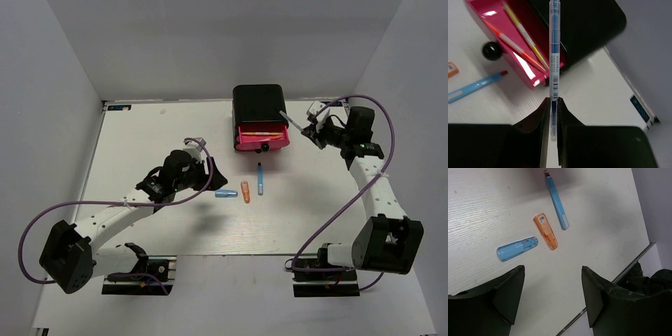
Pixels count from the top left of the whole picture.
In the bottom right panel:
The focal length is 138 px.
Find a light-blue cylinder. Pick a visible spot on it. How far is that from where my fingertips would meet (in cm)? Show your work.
Where the fingertips would meet: pixel (552, 268), depth ≈ 14.9 cm
Light-blue cylinder: pixel (517, 248), depth ≈ 26.5 cm
Ahead = object depth - fingertip depth = 26.5 - 14.9 = 11.6 cm
Right of the fingertips ≈ -7.2 cm
Down from the fingertips ≈ -2.6 cm
Straight-line distance = √(ahead² + right² + down²) = √(11.6² + (-7.2)² + (-2.6)²) = 13.9 cm
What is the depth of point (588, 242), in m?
0.393
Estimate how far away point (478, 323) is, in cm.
6.6
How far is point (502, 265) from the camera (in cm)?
26.2
